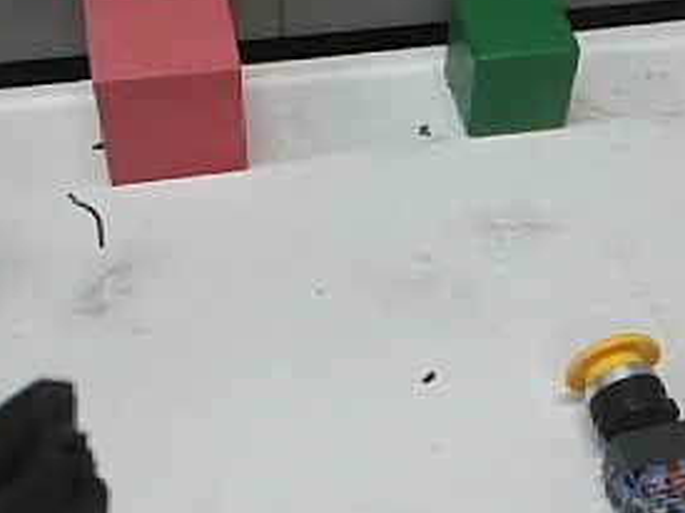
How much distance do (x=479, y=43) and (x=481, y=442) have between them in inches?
7.10

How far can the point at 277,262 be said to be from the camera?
19.90 inches

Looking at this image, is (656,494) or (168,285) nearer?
(656,494)

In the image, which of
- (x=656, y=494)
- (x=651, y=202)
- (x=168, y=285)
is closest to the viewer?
(x=656, y=494)

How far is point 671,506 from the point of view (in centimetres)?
40.1

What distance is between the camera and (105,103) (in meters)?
0.497

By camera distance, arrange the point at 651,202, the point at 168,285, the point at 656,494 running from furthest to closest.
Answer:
the point at 651,202 → the point at 168,285 → the point at 656,494

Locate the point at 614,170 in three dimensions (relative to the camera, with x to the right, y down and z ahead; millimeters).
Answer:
(123, -39, 544)

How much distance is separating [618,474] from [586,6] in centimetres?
27.5

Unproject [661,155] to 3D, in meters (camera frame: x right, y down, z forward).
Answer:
(0.146, -0.046, 0.549)

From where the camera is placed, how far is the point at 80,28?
0.567m

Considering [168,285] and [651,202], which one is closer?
[168,285]

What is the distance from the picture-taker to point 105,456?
44.3 cm

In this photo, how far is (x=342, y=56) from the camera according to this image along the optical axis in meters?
0.596

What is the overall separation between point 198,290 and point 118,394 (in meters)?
0.056

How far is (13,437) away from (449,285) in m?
0.405

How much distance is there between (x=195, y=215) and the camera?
52.3cm

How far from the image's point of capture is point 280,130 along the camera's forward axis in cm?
55.8

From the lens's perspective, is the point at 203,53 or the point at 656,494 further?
the point at 203,53

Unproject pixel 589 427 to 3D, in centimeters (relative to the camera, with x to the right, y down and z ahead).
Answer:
(9.2, 6.4, 45.3)

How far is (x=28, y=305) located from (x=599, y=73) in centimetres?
28.5

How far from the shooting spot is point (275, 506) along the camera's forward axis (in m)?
0.429

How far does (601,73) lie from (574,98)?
2.3cm
